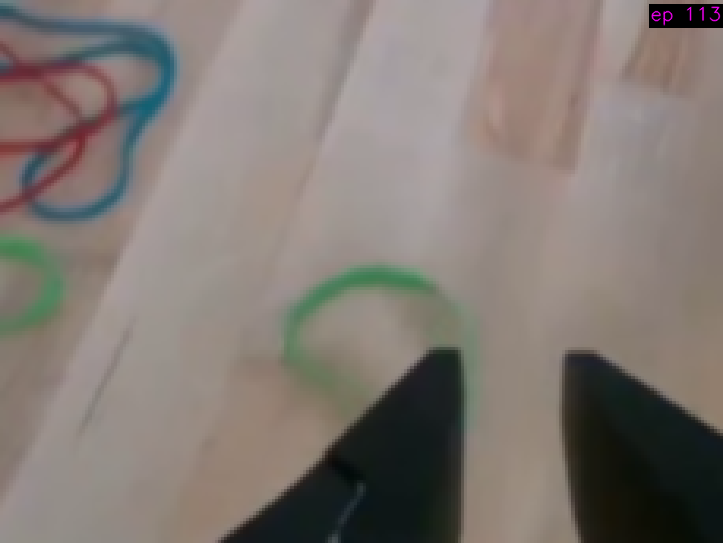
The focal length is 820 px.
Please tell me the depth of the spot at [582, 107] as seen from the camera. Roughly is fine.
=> about 0.30m
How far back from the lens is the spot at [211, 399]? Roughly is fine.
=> about 0.24m
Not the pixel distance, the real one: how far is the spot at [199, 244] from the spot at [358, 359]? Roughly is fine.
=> about 0.06m
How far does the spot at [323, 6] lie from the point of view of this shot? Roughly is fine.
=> about 0.31m
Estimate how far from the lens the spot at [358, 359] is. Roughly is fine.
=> about 0.25m
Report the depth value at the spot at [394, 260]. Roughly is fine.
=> about 0.26m
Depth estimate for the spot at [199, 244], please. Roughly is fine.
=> about 0.26m
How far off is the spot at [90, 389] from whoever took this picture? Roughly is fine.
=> about 0.24m
